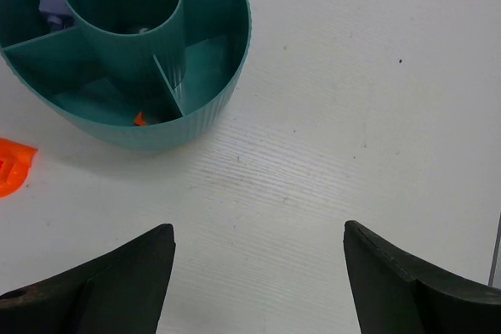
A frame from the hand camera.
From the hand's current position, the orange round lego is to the left.
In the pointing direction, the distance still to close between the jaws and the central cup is 7.1 inches.
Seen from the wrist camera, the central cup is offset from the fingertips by 4.0 inches to the left.
